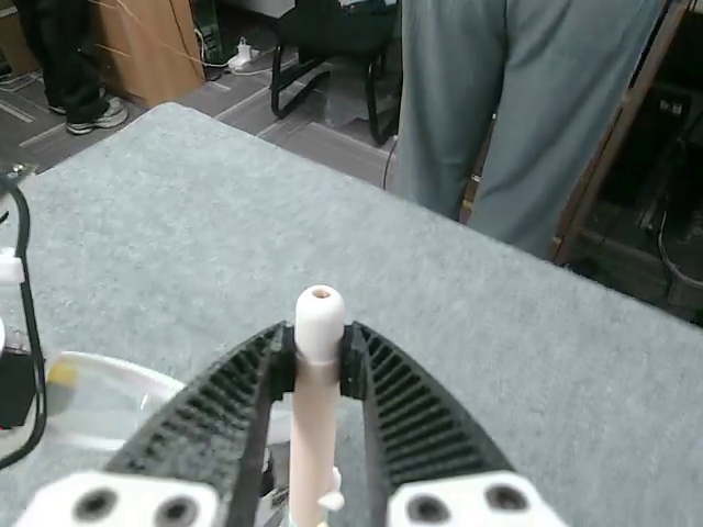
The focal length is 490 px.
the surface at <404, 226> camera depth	560 mm
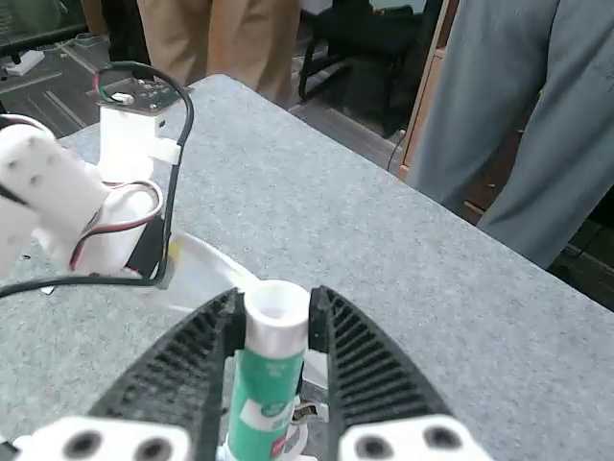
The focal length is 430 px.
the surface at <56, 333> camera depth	398 mm
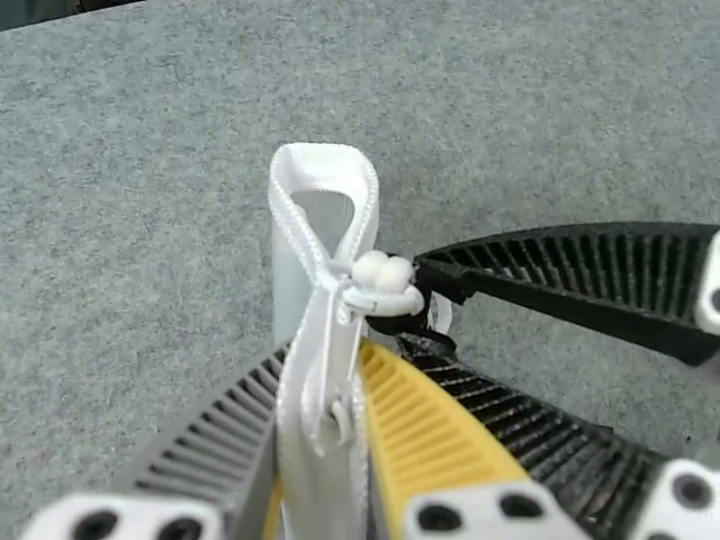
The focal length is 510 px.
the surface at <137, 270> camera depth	327 mm
